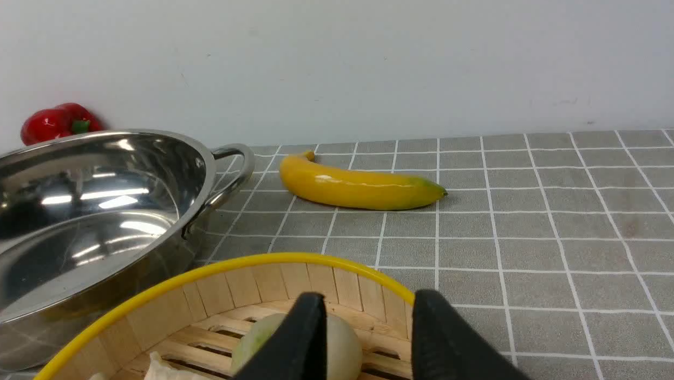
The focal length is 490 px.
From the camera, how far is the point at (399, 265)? ~39.5 centimetres
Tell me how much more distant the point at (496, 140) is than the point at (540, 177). ~7.1 centimetres
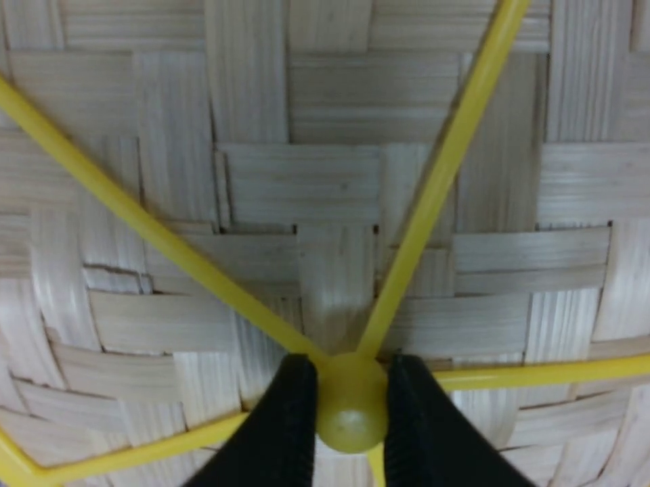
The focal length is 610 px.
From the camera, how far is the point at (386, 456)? ~11.2 centimetres
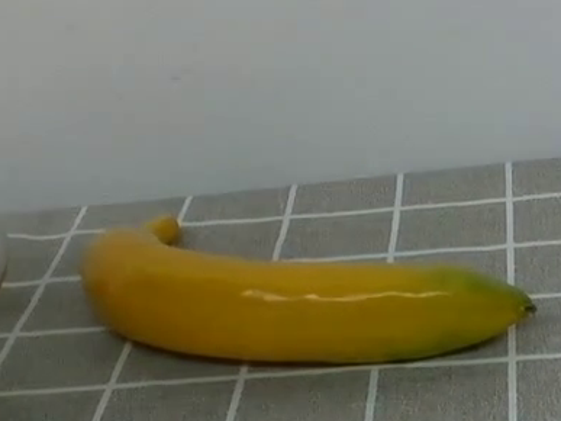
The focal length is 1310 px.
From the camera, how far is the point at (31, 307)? ~53.8 centimetres
